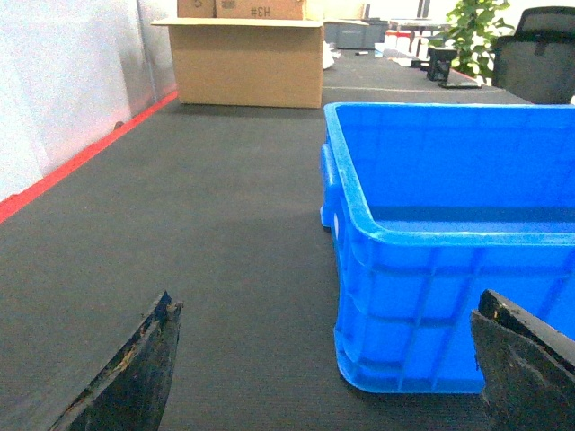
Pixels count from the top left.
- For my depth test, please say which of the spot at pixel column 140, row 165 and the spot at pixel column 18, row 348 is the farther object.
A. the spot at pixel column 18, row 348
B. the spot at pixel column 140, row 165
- B
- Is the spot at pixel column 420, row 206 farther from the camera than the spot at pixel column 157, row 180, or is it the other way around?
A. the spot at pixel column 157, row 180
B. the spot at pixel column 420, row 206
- A
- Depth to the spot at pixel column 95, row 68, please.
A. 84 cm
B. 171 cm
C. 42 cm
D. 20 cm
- A
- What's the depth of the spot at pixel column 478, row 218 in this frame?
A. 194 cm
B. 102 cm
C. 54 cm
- C
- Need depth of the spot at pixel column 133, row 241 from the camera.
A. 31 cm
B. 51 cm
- B
